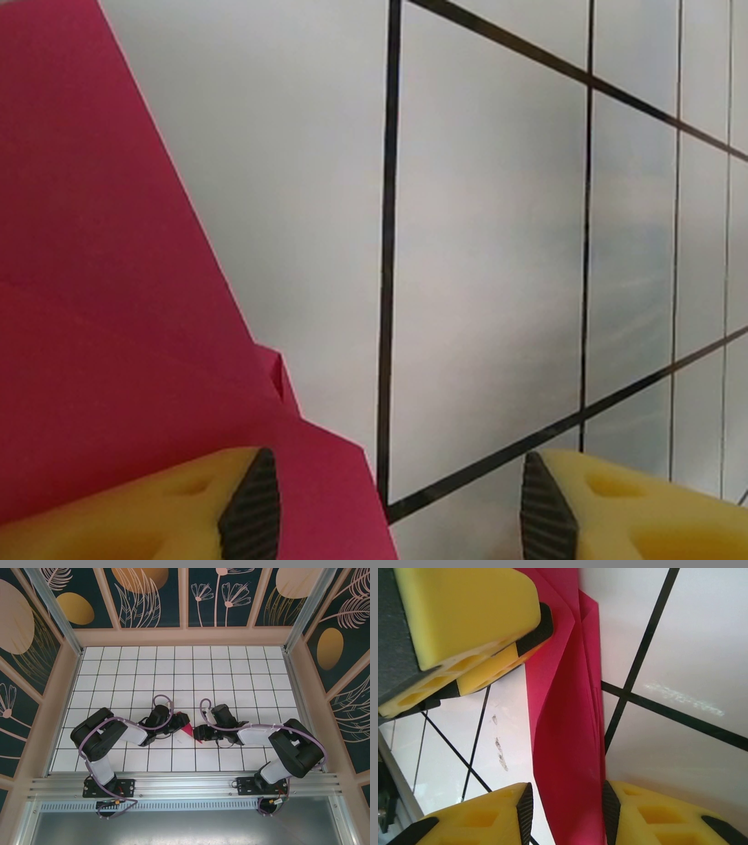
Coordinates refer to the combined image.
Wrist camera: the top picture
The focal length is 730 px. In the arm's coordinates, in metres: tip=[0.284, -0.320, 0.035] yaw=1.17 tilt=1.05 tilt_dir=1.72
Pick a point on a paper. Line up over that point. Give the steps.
Paper: at (30, 326)
Where the gripper would land: (295, 456)
Gap right in the picture ≈ -0.038 m
Gap up in the picture ≈ 0.022 m
Picture right, in the arm's axes = (cos(yaw), sin(yaw)) = (cos(1.17), sin(1.17)) = (0.390, 0.921)
Picture up, in the arm's axes = (-sin(yaw), cos(yaw)) = (-0.921, 0.390)
Move = gap right · picture right + gap up · picture up = -0.038 · (0.390, 0.921) + 0.022 · (-0.921, 0.390) = (-0.035, -0.026) m
New position = tip + move = (0.284, -0.320) + (-0.035, -0.026) = (0.249, -0.346) m
Distance to move = √((-0.035)² + (-0.026)²) = 0.044 m
Lined up before moving (within 0.02 m)? 0.044 ≥ 0.02, so no
